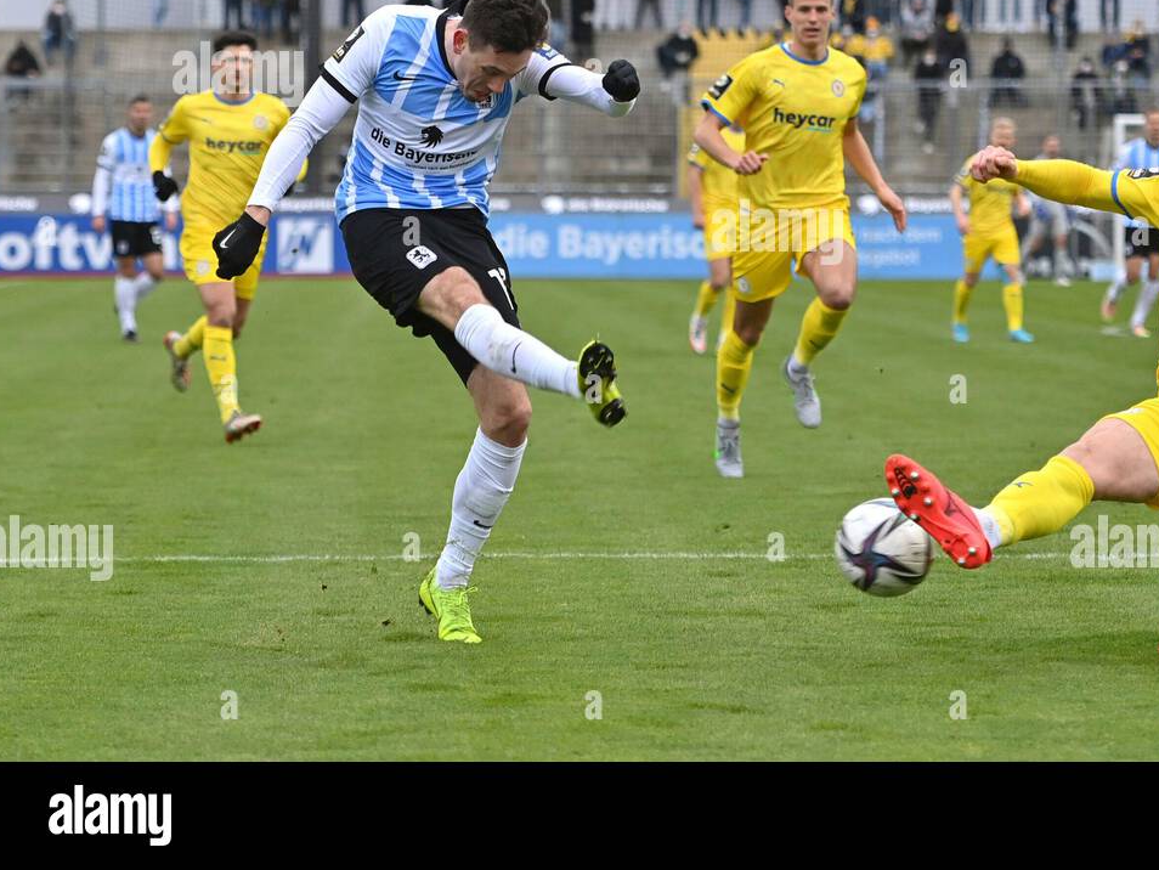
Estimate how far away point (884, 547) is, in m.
6.656
